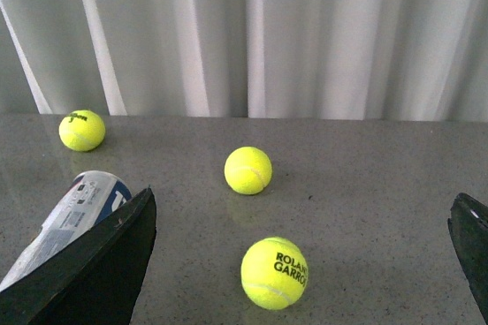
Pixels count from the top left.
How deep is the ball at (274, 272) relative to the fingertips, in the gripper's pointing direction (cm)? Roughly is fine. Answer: About 14 cm.
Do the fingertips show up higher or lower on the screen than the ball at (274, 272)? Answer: Higher.
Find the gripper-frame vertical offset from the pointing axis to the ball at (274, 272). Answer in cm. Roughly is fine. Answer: Down: 22 cm.
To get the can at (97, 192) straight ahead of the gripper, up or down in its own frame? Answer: Down.
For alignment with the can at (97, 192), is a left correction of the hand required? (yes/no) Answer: Yes.
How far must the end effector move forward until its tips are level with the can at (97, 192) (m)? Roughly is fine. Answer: About 0.23 m.
